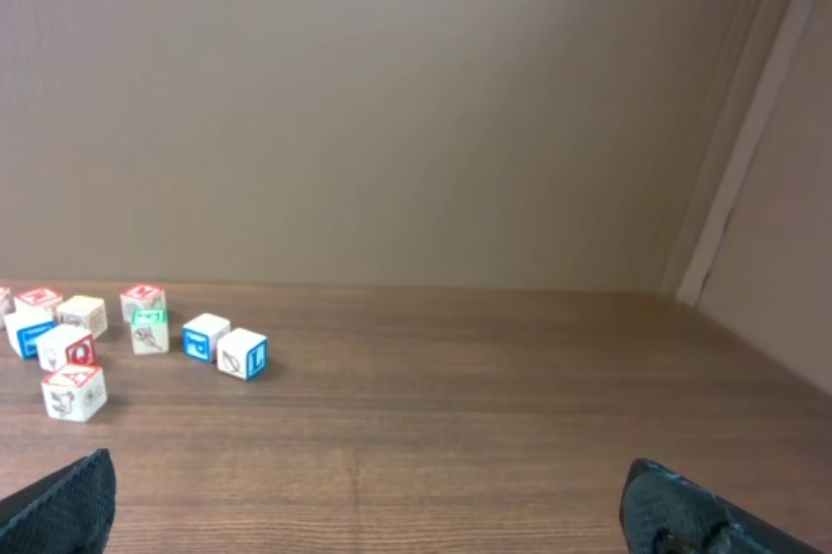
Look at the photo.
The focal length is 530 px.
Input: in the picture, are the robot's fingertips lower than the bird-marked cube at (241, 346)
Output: Yes
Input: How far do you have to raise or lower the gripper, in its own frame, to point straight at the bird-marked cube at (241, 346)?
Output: Down: 0.157 metres
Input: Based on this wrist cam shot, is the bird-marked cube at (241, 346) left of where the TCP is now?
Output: Yes
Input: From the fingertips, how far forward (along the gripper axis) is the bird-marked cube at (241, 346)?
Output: 0.313 metres
